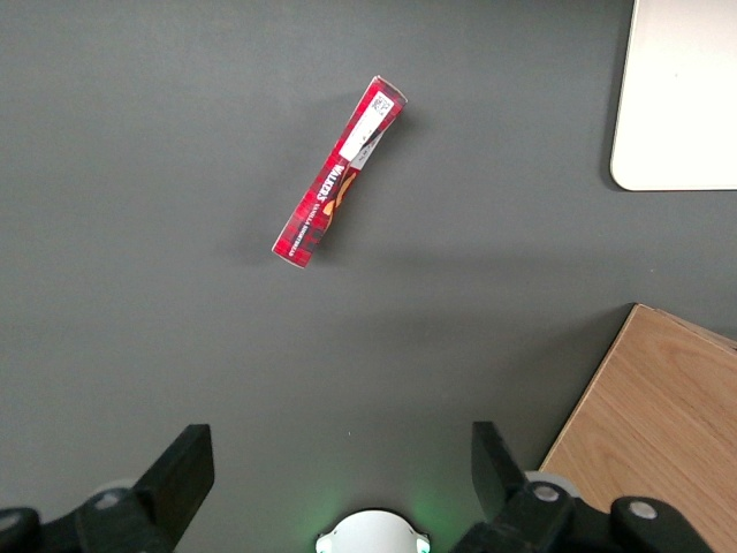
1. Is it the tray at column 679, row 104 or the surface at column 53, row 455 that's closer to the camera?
The tray at column 679, row 104 is nearer.
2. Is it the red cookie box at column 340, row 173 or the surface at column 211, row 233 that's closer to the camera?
The red cookie box at column 340, row 173 is nearer.
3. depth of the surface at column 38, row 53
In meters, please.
About 0.514 meters.
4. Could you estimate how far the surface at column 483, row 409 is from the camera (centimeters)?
Somewhere near 66.8 centimeters.
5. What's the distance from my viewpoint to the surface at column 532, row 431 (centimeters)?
Its depth is about 68.1 centimeters.
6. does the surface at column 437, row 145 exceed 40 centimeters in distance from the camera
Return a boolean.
true
